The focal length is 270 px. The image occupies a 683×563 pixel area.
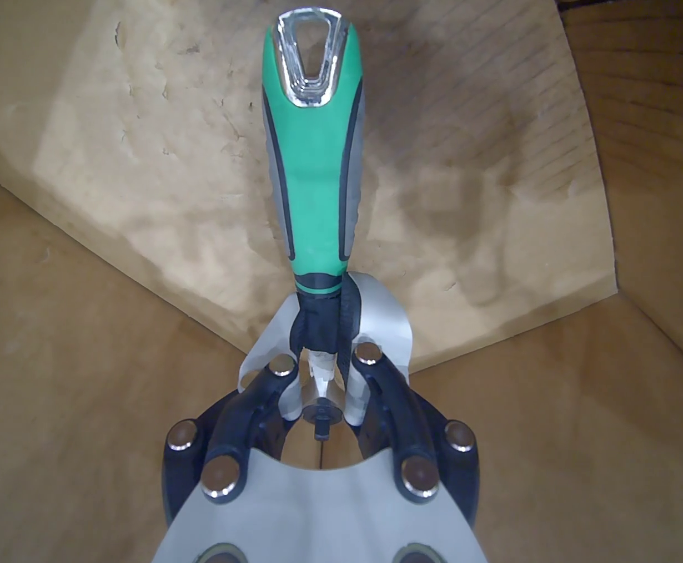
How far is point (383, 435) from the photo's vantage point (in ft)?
0.235

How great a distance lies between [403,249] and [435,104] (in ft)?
0.216

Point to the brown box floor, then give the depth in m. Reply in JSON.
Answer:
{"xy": [151, 153], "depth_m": 0.109}

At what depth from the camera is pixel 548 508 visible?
0.375 ft

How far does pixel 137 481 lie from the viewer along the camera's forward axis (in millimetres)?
108

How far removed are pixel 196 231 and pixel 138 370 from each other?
7.6cm

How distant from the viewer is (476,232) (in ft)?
0.434

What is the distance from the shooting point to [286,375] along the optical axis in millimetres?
82

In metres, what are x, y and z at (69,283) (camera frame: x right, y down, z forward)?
(-0.136, 0.001, 0.122)

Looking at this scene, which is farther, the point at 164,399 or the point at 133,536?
the point at 164,399

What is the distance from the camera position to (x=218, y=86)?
0.309 ft

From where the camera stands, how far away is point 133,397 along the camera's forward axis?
12.1 centimetres

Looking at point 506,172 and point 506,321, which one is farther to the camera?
point 506,321

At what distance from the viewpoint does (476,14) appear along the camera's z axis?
8.0 cm

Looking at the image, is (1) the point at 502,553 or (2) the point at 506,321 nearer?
(1) the point at 502,553

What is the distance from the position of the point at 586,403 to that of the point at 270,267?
0.179 meters

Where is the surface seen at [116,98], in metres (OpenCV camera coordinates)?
(-0.088, -0.072, 0.095)

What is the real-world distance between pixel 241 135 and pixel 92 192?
82 mm
